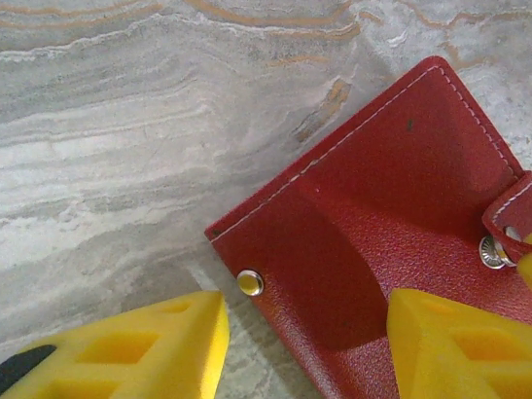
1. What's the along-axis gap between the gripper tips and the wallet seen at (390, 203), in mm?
About 15 mm.
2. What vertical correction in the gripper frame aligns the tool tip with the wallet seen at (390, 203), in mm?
Up by 21 mm.
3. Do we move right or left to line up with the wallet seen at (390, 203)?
Right.
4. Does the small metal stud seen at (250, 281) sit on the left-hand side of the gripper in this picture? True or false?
True.
